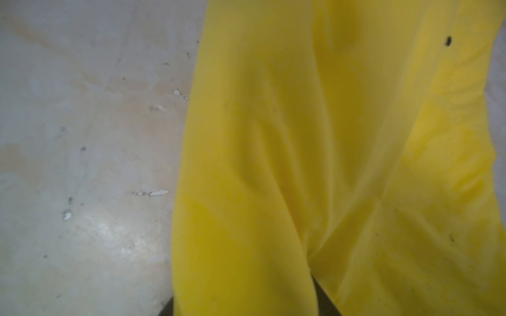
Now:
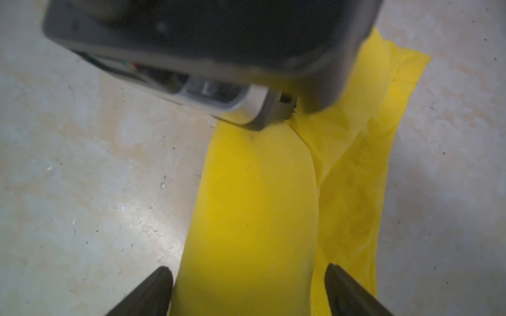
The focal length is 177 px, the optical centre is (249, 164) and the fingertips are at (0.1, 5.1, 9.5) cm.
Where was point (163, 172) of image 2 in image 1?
[65, 192]
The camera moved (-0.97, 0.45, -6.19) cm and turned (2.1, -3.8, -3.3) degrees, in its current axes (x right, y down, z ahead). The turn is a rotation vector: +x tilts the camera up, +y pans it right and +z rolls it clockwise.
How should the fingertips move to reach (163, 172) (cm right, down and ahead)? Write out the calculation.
Same point in image 1: (65, 192)
Lens distortion: small
Corrected for the turn = (65, 192) rotated by (-2.1, 3.8, 3.3) degrees = (86, 187)
Shift in x = 86 - 163 = -77 px
Pixels from centre = 86 - 249 = -163 px
Depth = (focal length · move right - pixels from centre · move ahead) / shift = (177 · (-0.97) - (-163) · (-6.19)) / (-77) = (-171.69 - 1008.97) / (-77) = -1180.66 / (-77) = 15.3 cm
Right of the camera = (x - centre x) · depth / focal length = (163 - 249) · 15.3 / 177 = -7.4 cm
Down from the camera = (y - centre y) · depth / focal length = (172 - 164) · 15.3 / 177 = 0.7 cm
From the fingertips = (right, down, depth) - fingertips = (-7.4, 0.7, 15.3) - (0.1, 5.1, 9.5) = (-7.5, -4.4, 5.8) cm
Would the fingertips close on that exact spot? no
